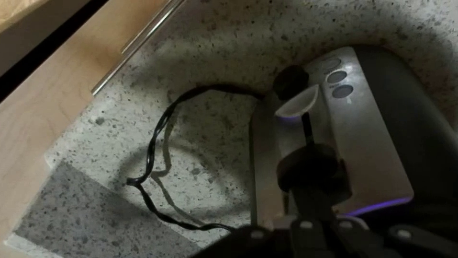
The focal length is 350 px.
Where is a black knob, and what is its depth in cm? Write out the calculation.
Pixel: (290, 83)
Edges: (274, 92), (305, 72)
Size in the image = sqrt((305 - 274)^2 + (92 - 72)^2) = 37 px
Physical size: about 2.7 cm
Distance from the camera = focal length * physical size / size in the image = 350 * 2.7 / 37 = 25.5 cm
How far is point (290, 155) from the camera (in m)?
0.200
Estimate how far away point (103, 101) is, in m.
0.338
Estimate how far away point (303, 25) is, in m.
0.286
